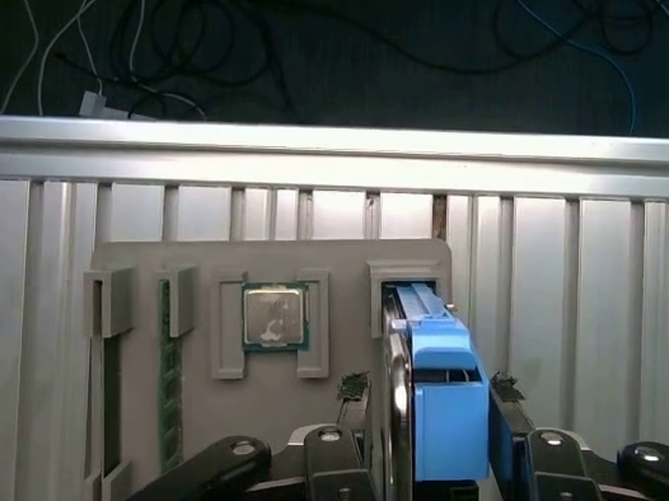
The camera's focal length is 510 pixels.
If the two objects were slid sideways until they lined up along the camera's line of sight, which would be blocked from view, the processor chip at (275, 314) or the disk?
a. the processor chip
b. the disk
a.
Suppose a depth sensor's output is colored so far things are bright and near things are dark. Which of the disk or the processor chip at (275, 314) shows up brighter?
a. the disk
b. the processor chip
b.
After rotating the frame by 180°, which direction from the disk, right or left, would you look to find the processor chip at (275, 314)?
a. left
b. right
b.
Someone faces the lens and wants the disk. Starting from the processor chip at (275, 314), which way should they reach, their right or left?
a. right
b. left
b.
